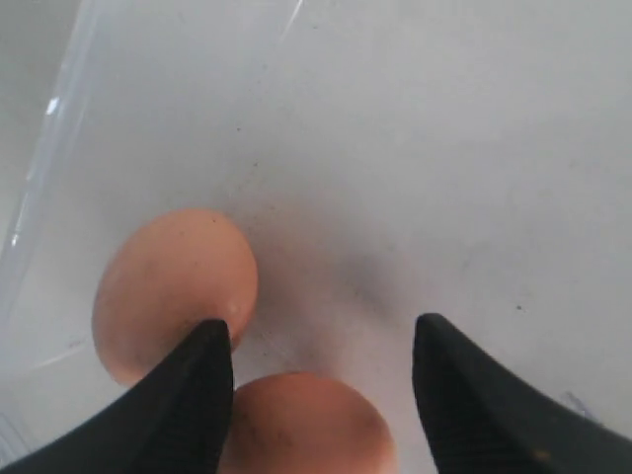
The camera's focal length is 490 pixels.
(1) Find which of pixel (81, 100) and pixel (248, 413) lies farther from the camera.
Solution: Pixel (81, 100)
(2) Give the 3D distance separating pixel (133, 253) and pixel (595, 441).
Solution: 101 millimetres
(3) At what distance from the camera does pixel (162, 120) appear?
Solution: 167 millimetres
